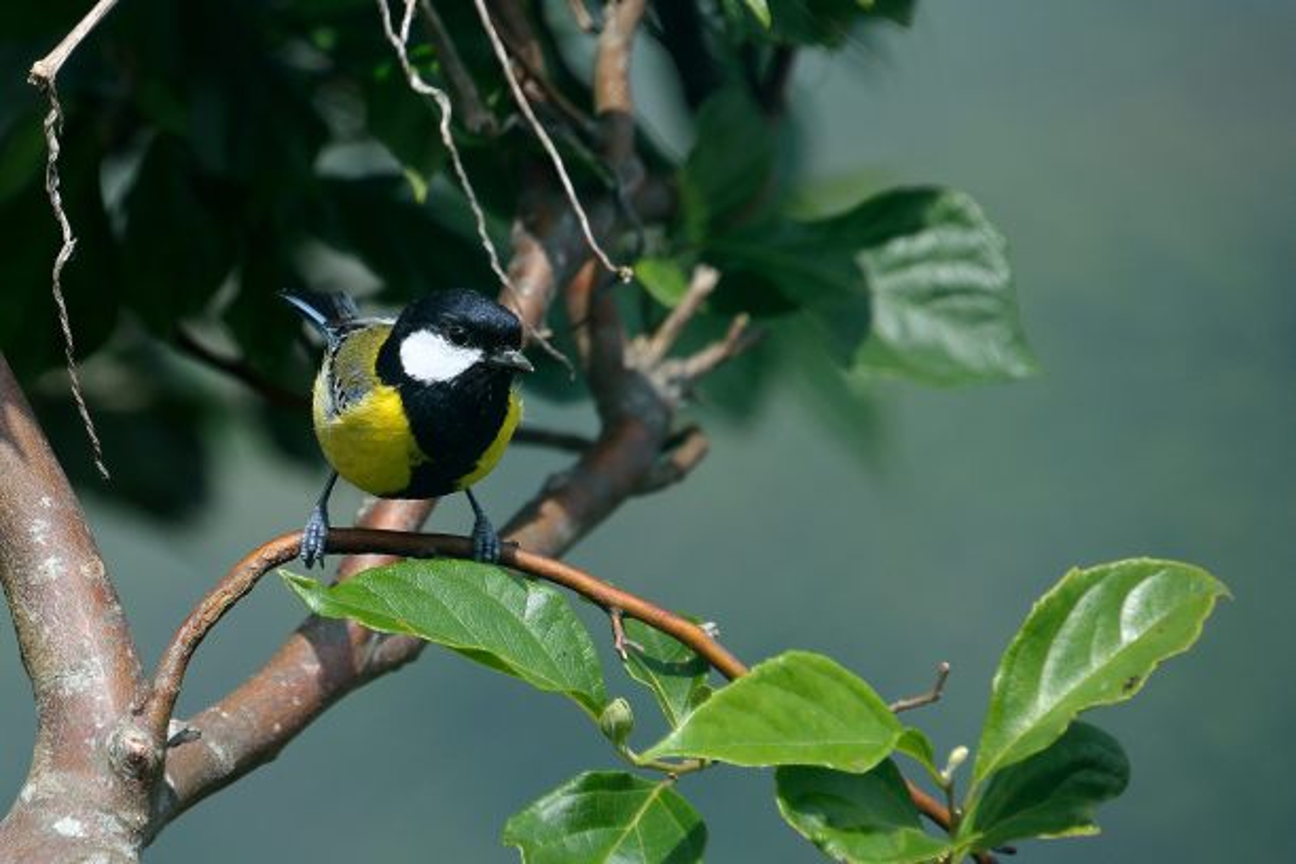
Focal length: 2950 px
What would you say the width of the green leaf located at column 894, row 286 is? -> about 5.7 cm
The length of the glossy leaf located at column 471, row 619 is what? -> about 6.7 cm
How long would the green leaf located at column 894, row 286 be if I held it up to a ruler? -> about 9.3 cm
